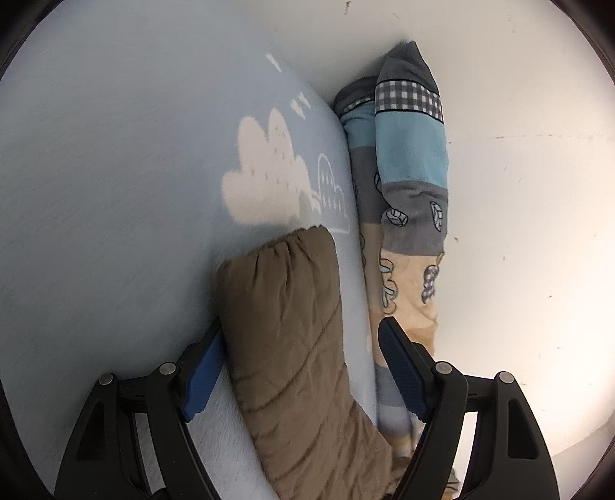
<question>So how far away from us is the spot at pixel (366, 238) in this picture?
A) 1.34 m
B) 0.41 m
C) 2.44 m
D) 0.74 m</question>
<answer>B) 0.41 m</answer>
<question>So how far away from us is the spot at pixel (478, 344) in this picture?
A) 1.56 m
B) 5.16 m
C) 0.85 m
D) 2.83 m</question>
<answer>C) 0.85 m</answer>
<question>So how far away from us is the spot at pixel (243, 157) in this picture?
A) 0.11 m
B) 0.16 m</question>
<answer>B) 0.16 m</answer>
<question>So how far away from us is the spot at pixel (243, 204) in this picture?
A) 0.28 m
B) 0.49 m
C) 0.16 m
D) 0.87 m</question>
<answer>C) 0.16 m</answer>
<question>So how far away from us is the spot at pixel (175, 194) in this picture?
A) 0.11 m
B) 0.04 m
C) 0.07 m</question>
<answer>A) 0.11 m</answer>
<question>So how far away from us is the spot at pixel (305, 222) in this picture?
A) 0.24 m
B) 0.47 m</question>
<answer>A) 0.24 m</answer>
